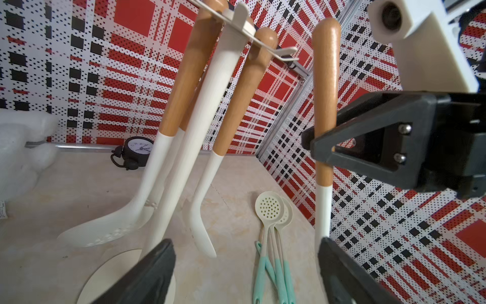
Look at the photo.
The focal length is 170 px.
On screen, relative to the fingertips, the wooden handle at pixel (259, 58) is higher.
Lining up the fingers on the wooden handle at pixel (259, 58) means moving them 12mm right and 87mm up.
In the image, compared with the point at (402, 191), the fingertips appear lower.
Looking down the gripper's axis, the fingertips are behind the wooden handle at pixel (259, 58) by 108mm.
